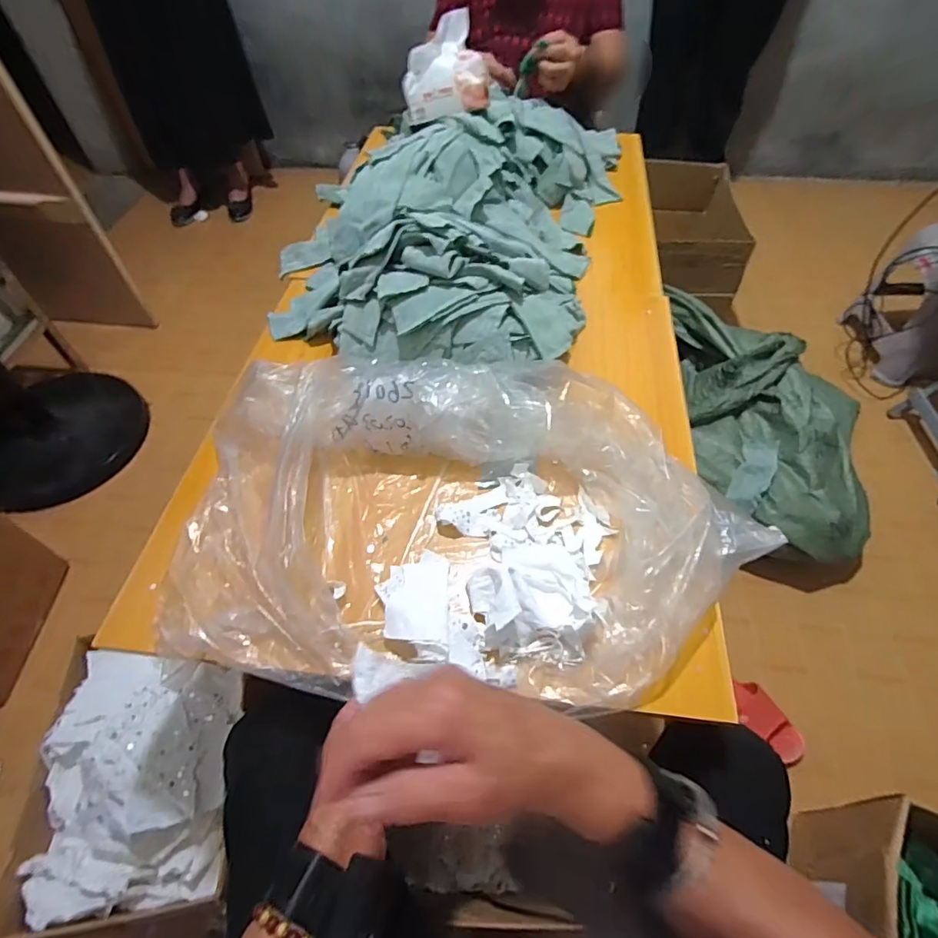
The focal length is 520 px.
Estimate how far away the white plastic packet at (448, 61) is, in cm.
84.5
